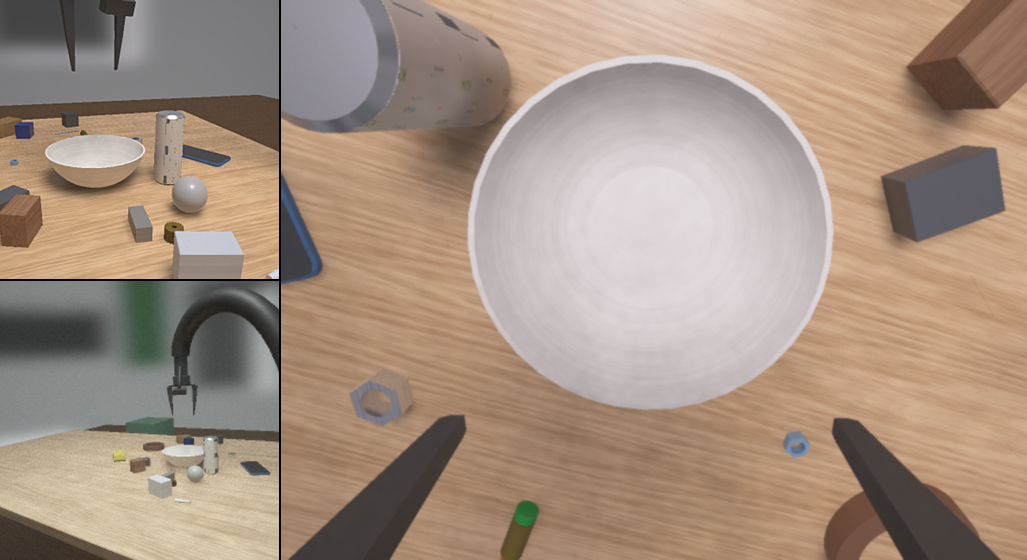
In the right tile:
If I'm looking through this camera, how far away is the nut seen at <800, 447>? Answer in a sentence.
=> The camera is separated from the nut seen at <800, 447> by 350 mm.
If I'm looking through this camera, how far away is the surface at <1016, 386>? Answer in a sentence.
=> The camera is separated from the surface at <1016, 386> by 338 mm.
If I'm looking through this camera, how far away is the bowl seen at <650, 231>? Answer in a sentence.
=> The camera is separated from the bowl seen at <650, 231> by 295 mm.
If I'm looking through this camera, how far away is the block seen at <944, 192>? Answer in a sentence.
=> The camera is separated from the block seen at <944, 192> by 262 mm.
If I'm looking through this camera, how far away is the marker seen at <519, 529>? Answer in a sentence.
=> The camera is separated from the marker seen at <519, 529> by 356 mm.
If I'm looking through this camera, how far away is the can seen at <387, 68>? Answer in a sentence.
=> The camera is separated from the can seen at <387, 68> by 146 mm.
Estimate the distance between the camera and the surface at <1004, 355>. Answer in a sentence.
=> From the lens, the surface at <1004, 355> is about 329 mm away.
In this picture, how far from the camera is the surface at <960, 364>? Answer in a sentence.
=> The distance between the camera and the surface at <960, 364> comes out to 332 mm.
